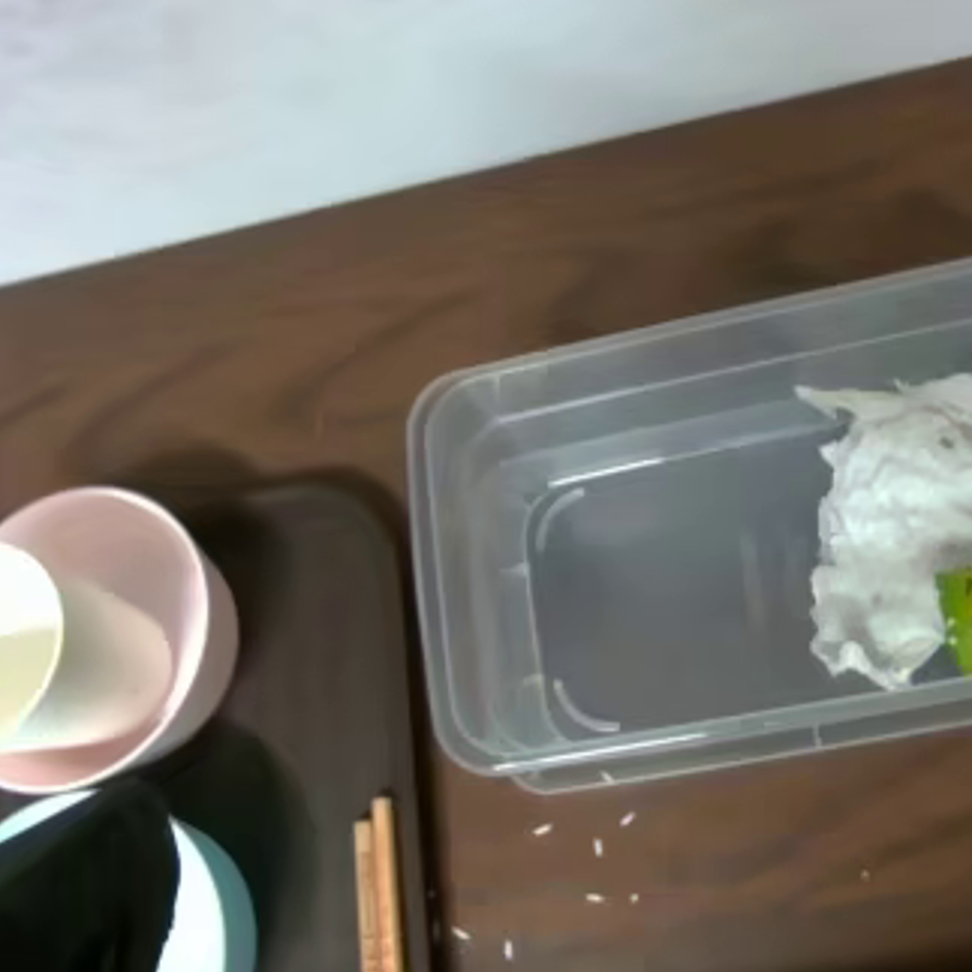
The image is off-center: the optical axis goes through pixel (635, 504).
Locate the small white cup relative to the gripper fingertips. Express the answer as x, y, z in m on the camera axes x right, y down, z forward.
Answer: [-0.218, 0.020, 0.246]
